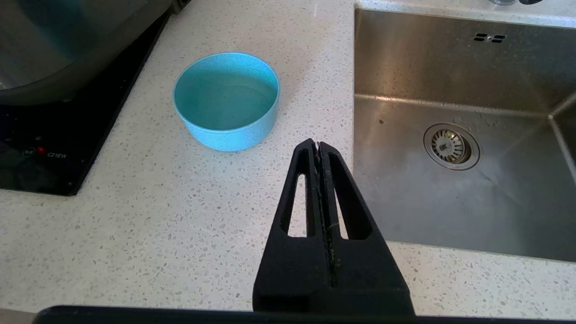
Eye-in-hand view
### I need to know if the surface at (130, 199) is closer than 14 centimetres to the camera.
No

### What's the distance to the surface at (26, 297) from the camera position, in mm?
246

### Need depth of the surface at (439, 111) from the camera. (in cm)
52.3

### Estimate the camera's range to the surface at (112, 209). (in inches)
11.3

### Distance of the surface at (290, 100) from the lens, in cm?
35.1

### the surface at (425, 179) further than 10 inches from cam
Yes

